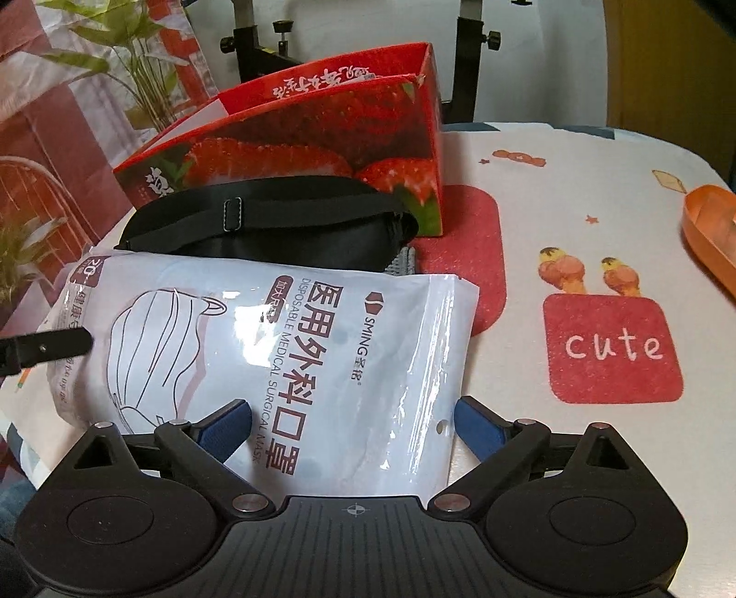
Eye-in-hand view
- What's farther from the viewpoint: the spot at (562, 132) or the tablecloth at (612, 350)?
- the spot at (562, 132)
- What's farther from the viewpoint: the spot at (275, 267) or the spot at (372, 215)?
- the spot at (372, 215)
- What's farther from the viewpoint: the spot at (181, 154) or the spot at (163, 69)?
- the spot at (163, 69)
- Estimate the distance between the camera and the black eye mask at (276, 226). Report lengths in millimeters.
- 210 mm
